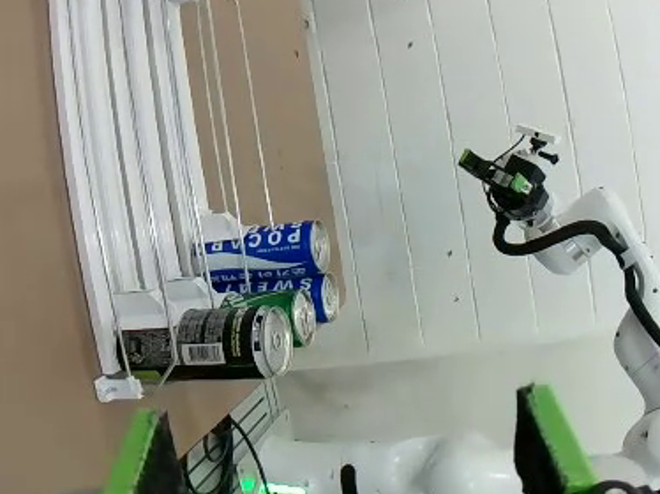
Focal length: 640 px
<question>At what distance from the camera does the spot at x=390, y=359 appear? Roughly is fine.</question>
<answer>about 7 feet</answer>
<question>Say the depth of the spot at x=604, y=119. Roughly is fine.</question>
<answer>about 6 feet</answer>
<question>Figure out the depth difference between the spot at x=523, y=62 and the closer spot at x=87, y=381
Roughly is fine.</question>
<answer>about 5 feet</answer>
